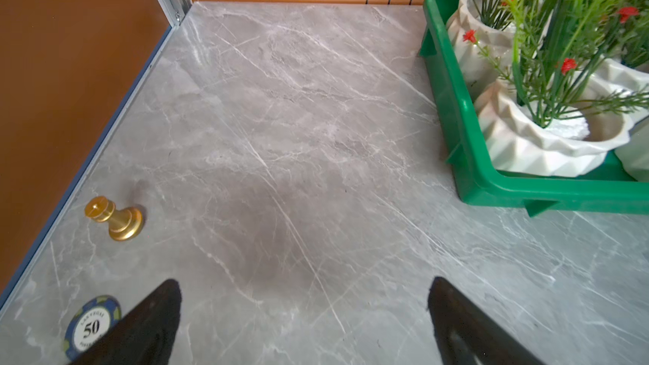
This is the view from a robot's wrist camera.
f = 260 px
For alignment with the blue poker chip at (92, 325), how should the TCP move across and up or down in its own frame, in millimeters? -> 166 mm to the left, 117 mm down
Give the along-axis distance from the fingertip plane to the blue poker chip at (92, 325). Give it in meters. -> about 0.056 m
